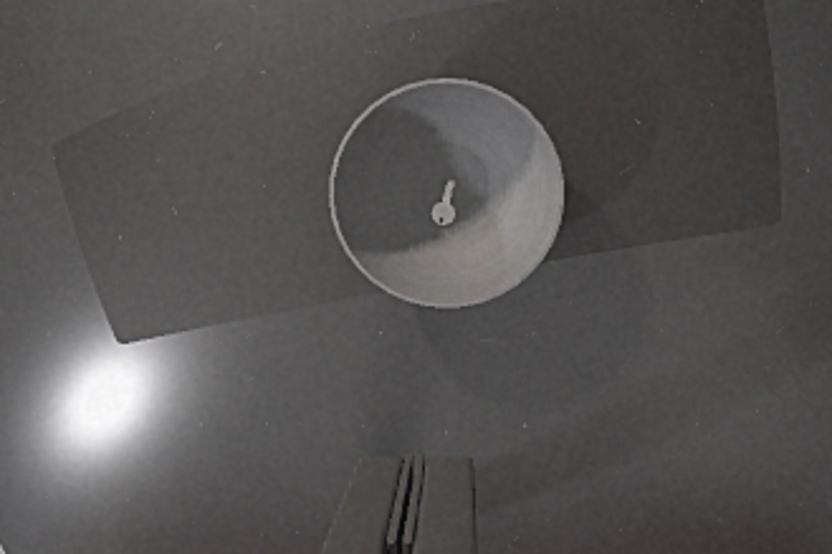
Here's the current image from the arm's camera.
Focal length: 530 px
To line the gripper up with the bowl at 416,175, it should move 2.6 cm to the left and 9.6 cm up.
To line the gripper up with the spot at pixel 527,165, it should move 6.3 cm to the right and 10.3 cm up.
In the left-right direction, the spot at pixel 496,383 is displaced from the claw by 4.7 cm to the right.
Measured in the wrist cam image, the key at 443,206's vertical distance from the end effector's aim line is 7.1 cm up.
